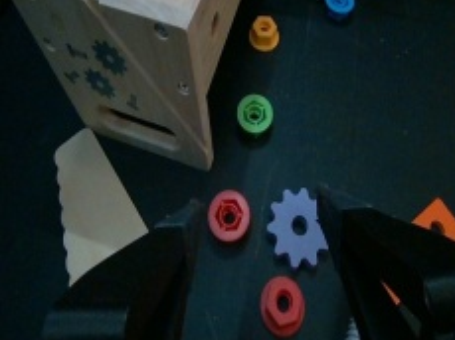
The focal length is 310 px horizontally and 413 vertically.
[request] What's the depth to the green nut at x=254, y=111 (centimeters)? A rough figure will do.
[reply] Close to 28cm.
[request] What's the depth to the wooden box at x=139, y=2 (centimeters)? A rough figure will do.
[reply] Close to 17cm.
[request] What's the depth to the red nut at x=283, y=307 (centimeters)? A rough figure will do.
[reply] Close to 22cm.
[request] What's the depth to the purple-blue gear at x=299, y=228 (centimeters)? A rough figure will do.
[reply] Close to 25cm.
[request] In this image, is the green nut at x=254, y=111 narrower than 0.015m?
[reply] No
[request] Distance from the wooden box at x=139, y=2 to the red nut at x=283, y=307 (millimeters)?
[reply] Just about 176mm.
